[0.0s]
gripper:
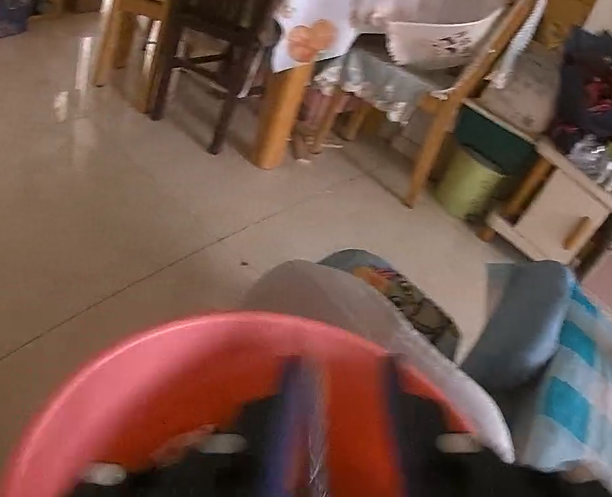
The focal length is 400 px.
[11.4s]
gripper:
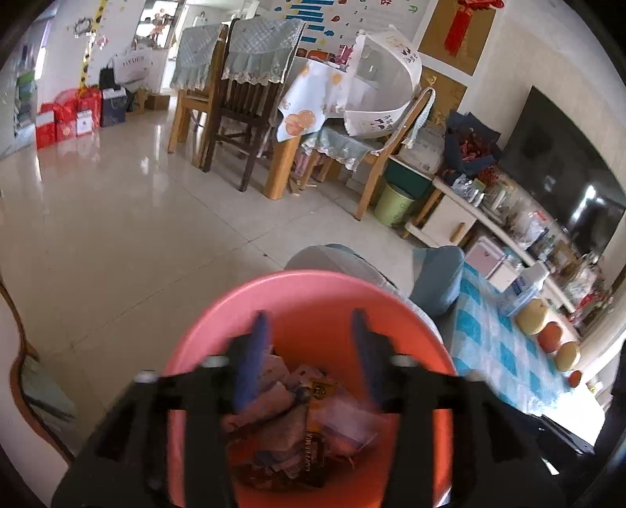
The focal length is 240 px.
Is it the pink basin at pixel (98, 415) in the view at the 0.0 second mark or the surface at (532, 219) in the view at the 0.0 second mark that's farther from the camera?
surface at (532, 219) in the view at the 0.0 second mark

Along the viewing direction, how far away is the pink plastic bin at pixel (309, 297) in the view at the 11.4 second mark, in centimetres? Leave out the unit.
19.9

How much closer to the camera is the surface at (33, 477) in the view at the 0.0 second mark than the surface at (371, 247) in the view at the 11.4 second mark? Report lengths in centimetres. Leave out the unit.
116.1

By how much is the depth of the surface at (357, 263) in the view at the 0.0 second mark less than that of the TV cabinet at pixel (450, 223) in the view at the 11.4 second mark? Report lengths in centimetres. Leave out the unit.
59.6

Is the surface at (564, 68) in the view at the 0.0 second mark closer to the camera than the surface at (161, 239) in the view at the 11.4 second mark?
No.

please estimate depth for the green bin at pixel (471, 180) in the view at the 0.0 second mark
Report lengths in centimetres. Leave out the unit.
138.8

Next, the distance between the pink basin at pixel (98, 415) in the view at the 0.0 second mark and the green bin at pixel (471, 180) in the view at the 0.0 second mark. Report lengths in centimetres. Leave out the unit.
146.3

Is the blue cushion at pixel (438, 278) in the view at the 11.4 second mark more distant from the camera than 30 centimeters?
Yes.

